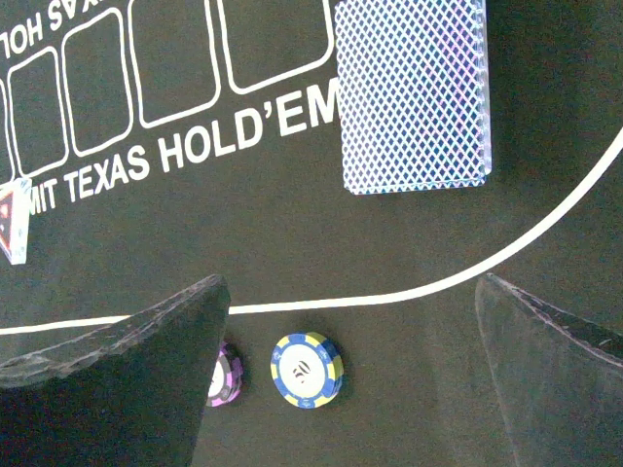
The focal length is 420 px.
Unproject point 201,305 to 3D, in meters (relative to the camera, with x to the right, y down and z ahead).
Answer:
(-0.032, 0.022, 0.128)

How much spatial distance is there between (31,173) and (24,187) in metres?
0.013

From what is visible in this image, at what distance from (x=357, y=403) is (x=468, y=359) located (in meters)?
0.064

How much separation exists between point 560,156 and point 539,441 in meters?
0.117

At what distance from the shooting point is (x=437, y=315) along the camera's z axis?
191 mm

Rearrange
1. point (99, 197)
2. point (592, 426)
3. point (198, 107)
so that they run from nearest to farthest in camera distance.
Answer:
1. point (592, 426)
2. point (198, 107)
3. point (99, 197)

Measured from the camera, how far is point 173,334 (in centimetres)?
10.9

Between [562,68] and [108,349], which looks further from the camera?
[562,68]

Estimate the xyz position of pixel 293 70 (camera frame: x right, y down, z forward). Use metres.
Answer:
(-0.009, -0.089, 0.229)

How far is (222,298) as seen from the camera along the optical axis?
149 mm

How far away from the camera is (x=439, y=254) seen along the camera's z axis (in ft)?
0.623

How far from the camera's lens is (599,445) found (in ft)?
0.227

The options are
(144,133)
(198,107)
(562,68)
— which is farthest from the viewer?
(144,133)

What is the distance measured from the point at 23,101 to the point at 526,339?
0.418 m

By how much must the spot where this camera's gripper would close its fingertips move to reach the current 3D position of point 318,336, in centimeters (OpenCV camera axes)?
(-1.0, 3.6, 7.1)

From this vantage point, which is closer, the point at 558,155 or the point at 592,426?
the point at 592,426

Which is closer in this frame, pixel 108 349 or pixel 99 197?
pixel 108 349

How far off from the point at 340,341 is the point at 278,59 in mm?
156

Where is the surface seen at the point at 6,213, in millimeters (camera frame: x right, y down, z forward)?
(-252, -17, 372)

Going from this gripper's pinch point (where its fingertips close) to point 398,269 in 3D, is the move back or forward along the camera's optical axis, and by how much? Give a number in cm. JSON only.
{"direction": "forward", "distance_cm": 5.2}

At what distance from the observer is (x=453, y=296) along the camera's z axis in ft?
0.614

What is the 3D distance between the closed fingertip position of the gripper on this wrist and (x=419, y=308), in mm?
63

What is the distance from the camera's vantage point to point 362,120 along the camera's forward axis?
18.9 cm

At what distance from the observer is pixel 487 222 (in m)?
0.178

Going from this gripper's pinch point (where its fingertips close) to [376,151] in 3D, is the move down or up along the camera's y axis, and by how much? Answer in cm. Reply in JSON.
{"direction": "up", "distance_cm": 5.5}

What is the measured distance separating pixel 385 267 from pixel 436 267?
1.00 inches

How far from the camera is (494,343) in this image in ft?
0.403
